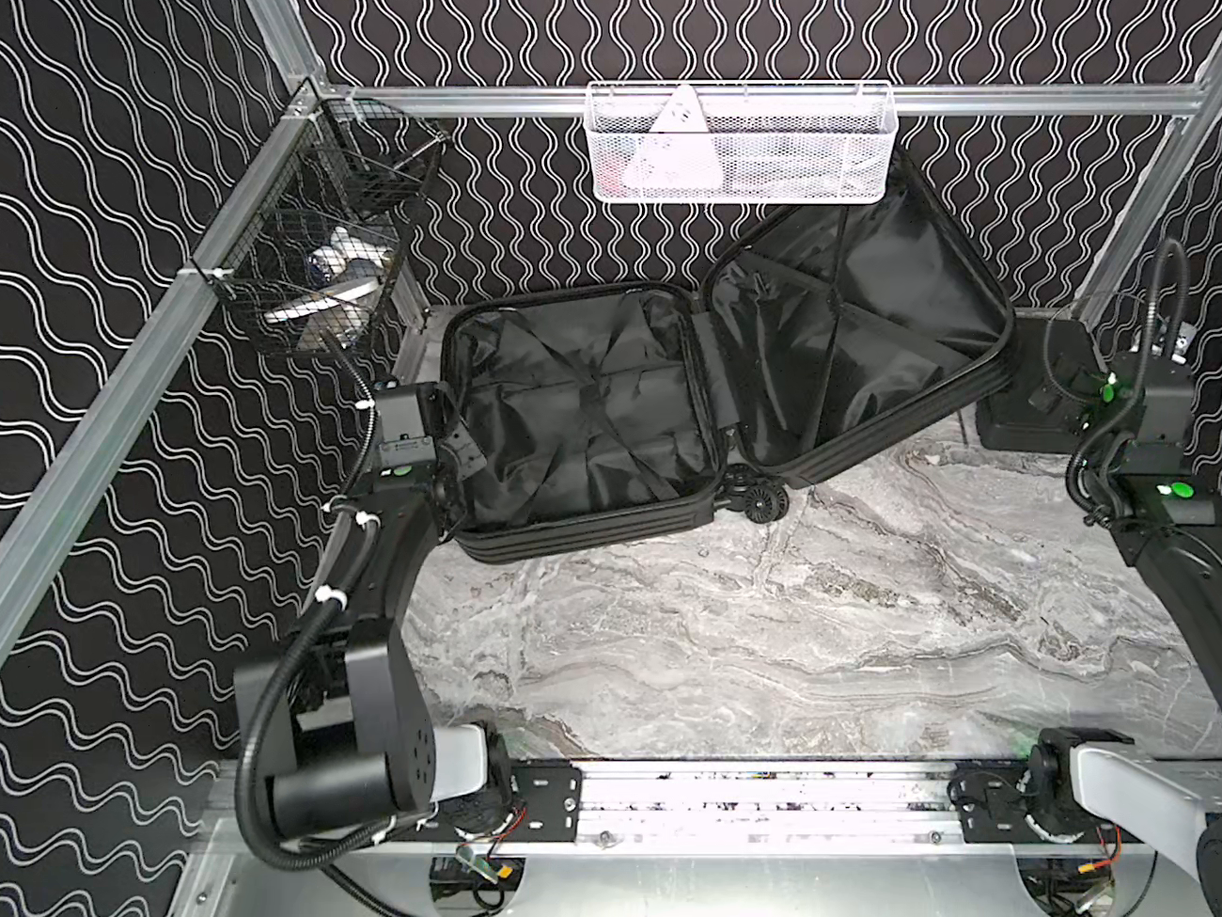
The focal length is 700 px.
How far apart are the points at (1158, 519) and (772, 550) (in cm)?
50.2
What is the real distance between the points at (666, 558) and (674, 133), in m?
0.559
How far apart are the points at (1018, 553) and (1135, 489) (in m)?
0.415
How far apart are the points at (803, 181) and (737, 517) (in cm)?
45.6
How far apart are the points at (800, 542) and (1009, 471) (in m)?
0.333
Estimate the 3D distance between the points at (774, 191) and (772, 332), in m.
0.243
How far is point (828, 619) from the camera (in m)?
0.888
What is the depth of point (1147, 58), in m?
0.931
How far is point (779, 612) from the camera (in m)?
0.894
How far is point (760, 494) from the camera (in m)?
0.920
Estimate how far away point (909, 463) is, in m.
1.034
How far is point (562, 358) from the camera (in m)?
1.028
